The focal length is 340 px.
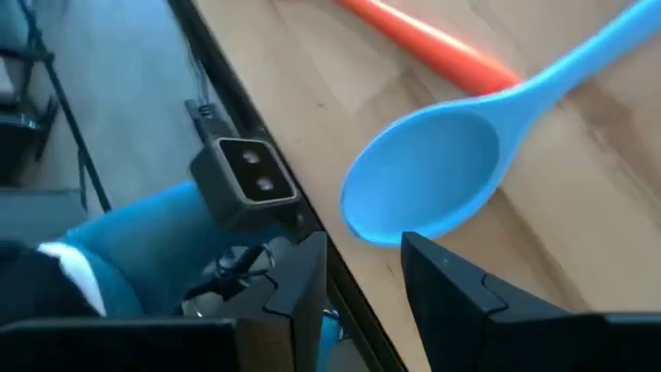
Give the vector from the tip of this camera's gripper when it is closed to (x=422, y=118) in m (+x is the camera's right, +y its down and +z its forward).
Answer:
(0.031, -0.051, 0.052)

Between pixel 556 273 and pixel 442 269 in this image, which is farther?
pixel 556 273

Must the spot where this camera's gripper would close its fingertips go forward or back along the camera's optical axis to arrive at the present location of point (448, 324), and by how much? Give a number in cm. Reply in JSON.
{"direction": "back", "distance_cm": 3.7}

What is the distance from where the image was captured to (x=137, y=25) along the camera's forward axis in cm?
157.1

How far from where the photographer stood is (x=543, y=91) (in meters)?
0.148

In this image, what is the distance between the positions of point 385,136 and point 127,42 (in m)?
1.911

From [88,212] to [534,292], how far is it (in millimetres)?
2223

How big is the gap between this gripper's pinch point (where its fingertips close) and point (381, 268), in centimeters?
9.3

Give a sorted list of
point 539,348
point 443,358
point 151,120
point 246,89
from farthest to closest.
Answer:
1. point 151,120
2. point 246,89
3. point 443,358
4. point 539,348

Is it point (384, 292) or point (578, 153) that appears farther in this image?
point (384, 292)

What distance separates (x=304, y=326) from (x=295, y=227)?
6.02 inches

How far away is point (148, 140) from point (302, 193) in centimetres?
160.7

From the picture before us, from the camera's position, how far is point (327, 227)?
0.211 meters

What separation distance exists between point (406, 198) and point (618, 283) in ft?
0.326

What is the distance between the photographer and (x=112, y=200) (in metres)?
1.716

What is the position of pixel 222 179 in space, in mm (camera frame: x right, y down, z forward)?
(-61, -3, 178)

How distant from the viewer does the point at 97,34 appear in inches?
68.52

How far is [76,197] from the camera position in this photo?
1.835m

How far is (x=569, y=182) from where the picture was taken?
153mm

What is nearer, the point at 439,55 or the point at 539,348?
the point at 539,348

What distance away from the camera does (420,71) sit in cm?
18.3

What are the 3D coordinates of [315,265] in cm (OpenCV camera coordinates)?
(-0.5, 1.9, 7.9)

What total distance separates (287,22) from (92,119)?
2.042 m

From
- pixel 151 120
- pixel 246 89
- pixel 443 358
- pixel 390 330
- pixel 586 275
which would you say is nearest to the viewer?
pixel 443 358

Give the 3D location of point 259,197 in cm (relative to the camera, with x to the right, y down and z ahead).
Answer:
(-4.2, 0.7, 18.3)

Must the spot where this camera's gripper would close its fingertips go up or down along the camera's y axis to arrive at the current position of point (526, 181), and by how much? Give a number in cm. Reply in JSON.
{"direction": "up", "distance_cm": 2.1}

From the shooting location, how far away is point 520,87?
0.492 ft
